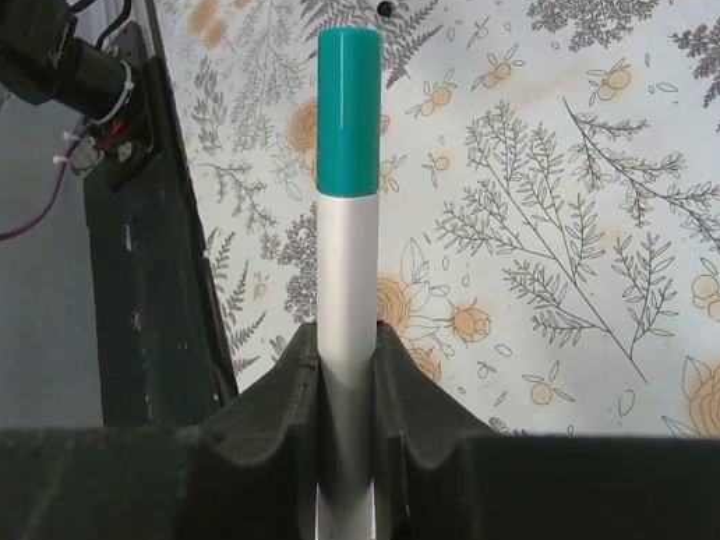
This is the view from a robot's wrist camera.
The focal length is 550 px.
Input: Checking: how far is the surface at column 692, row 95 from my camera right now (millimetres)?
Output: Approx. 233mm.
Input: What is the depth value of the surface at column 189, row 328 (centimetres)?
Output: Approx. 38.6cm.
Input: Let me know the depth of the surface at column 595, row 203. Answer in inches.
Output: Approx. 9.7in.
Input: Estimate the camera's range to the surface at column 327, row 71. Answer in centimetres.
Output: Approx. 10.1cm.
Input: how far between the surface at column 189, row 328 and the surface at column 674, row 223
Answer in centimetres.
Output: Approx. 30.3cm.
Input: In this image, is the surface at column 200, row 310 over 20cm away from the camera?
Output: Yep.
